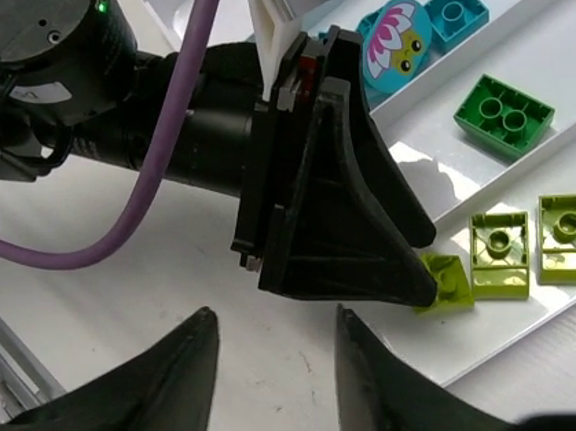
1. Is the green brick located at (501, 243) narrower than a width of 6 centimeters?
Yes
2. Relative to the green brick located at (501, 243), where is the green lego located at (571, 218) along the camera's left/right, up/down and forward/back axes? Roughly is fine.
Right 4 centimeters; up 1 centimeter; back 1 centimeter
